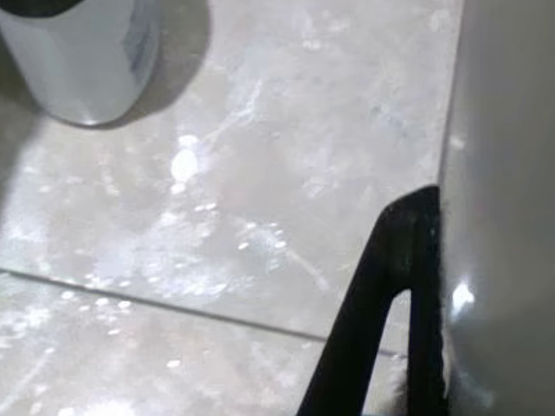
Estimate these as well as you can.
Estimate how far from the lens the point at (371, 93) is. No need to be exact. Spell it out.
fifty centimetres
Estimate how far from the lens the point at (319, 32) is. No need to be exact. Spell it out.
fifty-one centimetres
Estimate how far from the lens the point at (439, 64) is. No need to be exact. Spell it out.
forty-nine centimetres
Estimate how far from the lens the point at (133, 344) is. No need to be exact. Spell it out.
forty-six centimetres
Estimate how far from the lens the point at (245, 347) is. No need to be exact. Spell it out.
forty-six centimetres
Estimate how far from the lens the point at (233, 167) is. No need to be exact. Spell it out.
forty-nine centimetres
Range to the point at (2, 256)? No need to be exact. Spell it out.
forty-seven centimetres
